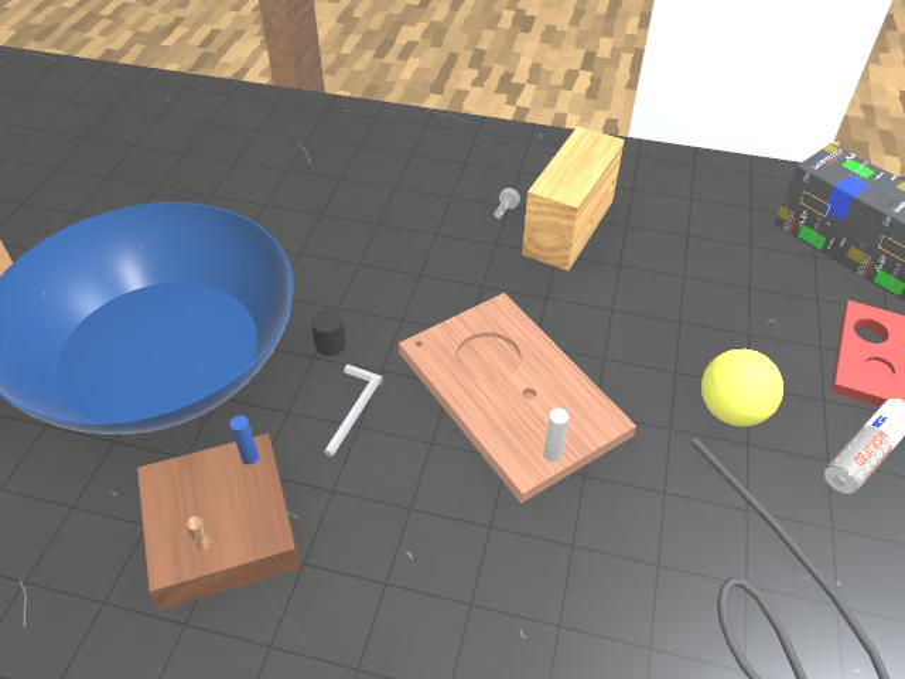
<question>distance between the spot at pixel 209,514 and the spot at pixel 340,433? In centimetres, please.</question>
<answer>8.2 cm</answer>
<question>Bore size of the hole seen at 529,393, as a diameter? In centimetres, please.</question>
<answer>0.8 cm</answer>
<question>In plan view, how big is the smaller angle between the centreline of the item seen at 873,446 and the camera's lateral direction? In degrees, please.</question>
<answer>43°</answer>
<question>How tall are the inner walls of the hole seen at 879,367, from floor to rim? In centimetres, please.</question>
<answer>0.3 cm</answer>
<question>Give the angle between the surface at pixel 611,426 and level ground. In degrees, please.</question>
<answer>0°</answer>
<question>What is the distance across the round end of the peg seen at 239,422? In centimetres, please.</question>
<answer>0.9 cm</answer>
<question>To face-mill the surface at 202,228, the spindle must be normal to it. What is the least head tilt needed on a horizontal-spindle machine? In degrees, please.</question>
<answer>28°</answer>
